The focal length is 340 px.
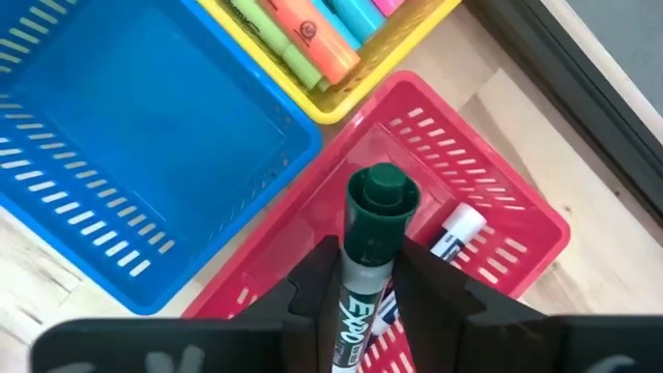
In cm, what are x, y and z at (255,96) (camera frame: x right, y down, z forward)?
(-4.3, -5.0, 18.4)

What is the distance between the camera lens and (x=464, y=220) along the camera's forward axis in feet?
0.624

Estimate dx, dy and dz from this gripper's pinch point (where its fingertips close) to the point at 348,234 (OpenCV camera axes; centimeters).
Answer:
(-0.6, -0.6, -1.9)

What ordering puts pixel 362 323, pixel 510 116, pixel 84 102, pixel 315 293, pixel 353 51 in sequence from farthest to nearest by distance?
pixel 510 116
pixel 84 102
pixel 353 51
pixel 362 323
pixel 315 293

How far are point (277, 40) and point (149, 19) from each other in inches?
2.91

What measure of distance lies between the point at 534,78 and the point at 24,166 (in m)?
0.269

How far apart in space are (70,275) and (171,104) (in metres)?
0.119

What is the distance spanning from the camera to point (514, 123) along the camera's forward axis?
20.4 cm

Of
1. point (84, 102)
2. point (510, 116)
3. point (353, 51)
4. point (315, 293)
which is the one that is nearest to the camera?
point (315, 293)

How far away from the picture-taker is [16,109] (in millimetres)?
173

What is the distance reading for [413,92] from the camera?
0.145m

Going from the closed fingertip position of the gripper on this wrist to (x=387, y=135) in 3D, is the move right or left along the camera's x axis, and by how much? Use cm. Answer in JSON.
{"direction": "right", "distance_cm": 2.1}

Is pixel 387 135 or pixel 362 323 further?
pixel 387 135

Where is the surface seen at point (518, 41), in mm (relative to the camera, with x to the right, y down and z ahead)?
(102, -80, 183)

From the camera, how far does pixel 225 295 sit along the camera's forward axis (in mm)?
170

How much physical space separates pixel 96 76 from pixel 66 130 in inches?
1.35

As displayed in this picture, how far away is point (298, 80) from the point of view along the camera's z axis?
173 millimetres

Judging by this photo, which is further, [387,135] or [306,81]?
[387,135]

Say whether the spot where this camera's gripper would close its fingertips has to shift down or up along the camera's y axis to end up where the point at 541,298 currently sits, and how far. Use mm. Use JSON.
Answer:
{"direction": "down", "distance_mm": 55}

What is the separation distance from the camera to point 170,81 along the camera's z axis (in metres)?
0.184

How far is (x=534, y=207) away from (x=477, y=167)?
0.031 metres

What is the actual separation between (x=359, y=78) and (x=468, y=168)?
0.237ft

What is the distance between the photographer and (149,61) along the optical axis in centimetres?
18.2

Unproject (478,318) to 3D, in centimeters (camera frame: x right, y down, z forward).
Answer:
(2.5, 2.2, 5.7)

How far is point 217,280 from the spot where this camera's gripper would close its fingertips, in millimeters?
74

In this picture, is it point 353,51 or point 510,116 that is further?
point 510,116

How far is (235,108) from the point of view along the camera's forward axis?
18.8 centimetres
